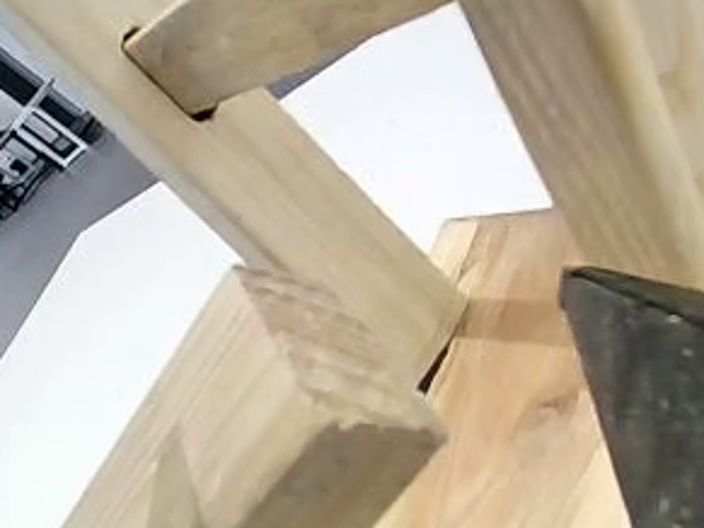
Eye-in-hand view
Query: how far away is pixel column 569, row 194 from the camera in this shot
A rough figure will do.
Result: Its depth is about 11 cm.
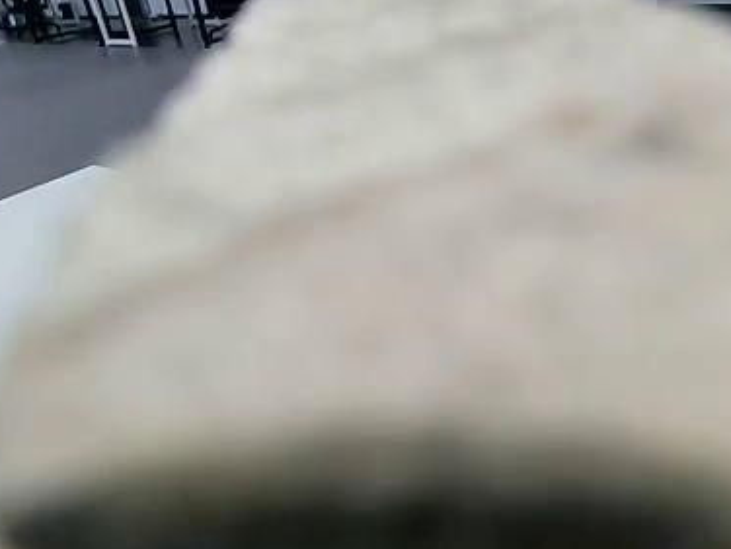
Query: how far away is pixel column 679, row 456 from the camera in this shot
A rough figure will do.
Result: Its depth is about 4 cm.
